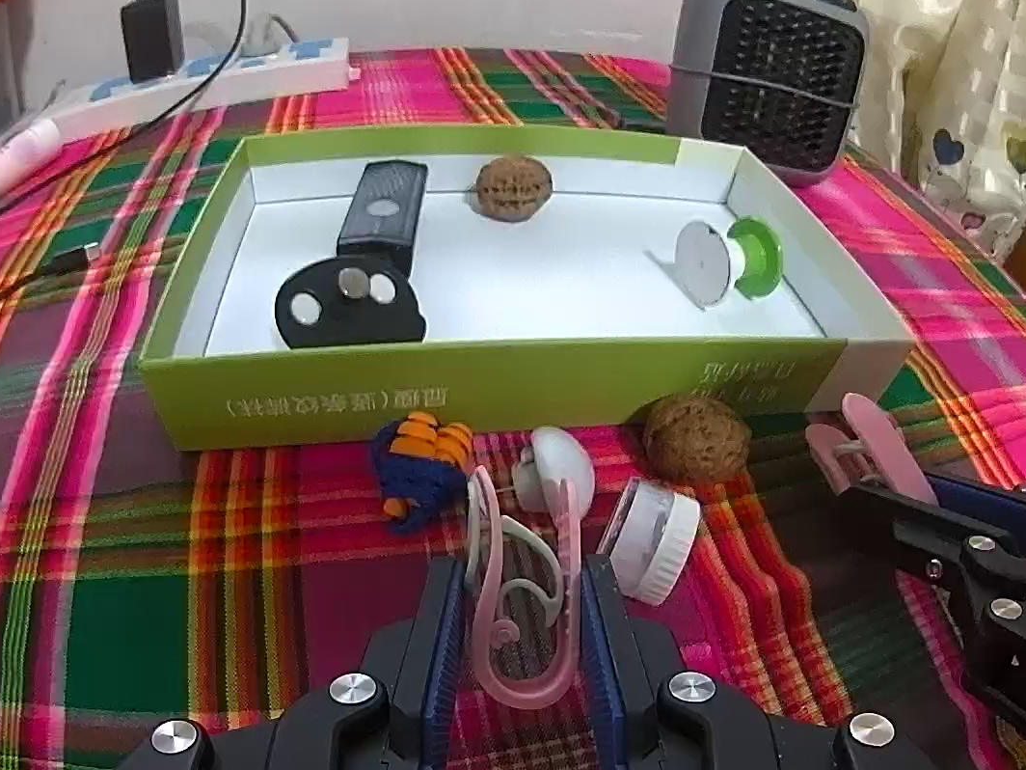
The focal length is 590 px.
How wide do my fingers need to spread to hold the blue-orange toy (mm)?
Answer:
24 mm
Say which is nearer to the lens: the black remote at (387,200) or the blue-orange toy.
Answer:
The blue-orange toy
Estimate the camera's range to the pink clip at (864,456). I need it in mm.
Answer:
152 mm
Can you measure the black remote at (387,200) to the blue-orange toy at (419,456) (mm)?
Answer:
113 mm
